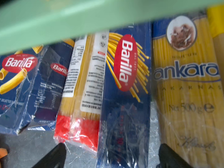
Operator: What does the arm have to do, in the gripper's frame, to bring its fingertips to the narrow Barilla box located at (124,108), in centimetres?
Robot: Right by 1.7 centimetres / up by 0.9 centimetres / forward by 4.3 centimetres.
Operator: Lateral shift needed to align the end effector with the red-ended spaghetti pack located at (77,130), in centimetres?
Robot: Left by 5.0 centimetres.
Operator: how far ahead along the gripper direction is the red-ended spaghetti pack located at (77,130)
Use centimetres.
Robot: 4.8 centimetres.
